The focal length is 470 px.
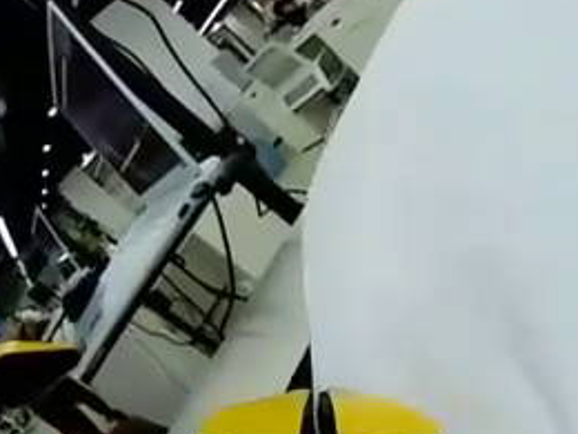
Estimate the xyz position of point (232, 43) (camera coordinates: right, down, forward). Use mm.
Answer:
(-659, -1971, 5090)

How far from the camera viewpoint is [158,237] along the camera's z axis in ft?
1.55

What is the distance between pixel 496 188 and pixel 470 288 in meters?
0.08

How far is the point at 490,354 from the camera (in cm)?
20.2

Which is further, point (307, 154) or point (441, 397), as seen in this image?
point (307, 154)

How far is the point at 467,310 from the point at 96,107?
0.48 metres

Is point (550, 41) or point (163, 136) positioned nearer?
point (550, 41)

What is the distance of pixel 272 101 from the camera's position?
346.0cm

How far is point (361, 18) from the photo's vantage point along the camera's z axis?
8.310 feet

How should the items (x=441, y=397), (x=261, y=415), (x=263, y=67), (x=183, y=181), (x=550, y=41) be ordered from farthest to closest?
(x=263, y=67) > (x=183, y=181) > (x=550, y=41) > (x=441, y=397) > (x=261, y=415)

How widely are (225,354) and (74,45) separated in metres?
0.36

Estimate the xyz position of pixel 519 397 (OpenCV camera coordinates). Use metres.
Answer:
(0.096, 0.077, 0.171)

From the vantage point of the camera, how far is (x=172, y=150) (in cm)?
46.6

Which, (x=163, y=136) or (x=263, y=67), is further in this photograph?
(x=263, y=67)

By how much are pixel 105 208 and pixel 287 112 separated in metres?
2.98

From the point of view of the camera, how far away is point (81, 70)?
0.48 meters

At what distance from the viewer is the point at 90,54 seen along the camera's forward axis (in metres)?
0.42

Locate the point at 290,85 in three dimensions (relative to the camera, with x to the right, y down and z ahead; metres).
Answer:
(0.005, -0.934, 3.266)

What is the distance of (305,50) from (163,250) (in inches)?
116.11

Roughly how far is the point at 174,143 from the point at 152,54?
4.35m

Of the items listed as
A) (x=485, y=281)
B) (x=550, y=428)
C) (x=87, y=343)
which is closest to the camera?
(x=550, y=428)

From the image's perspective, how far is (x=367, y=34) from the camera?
8.465ft

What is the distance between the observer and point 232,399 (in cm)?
39.5
